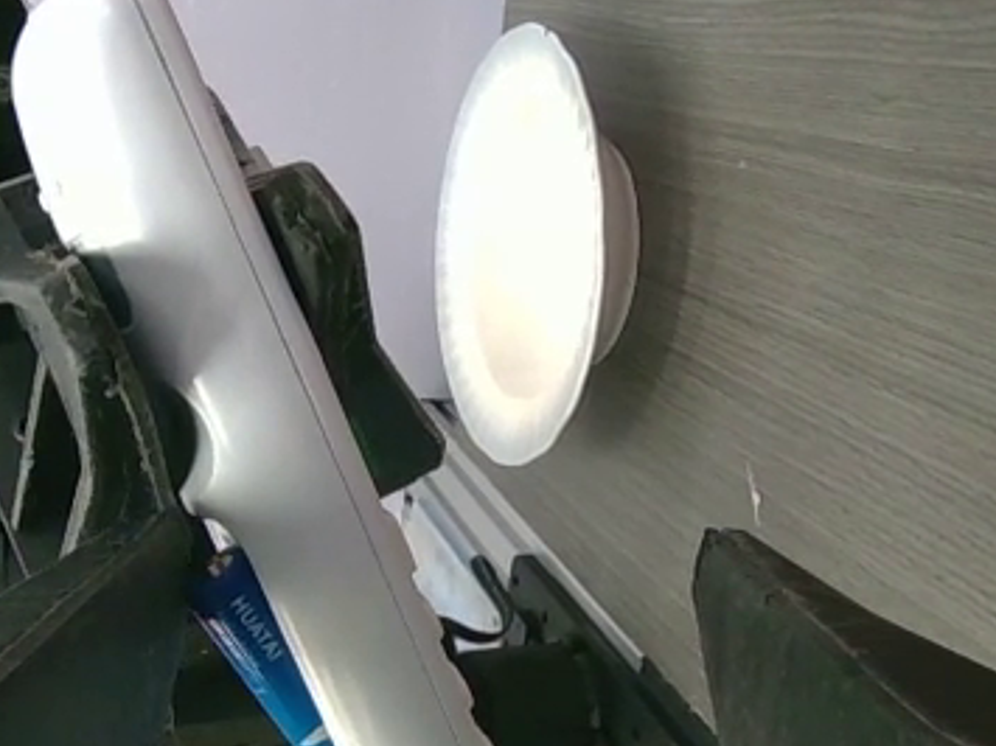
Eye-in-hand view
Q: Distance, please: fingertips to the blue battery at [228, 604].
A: 2.9 cm from the fingertips.
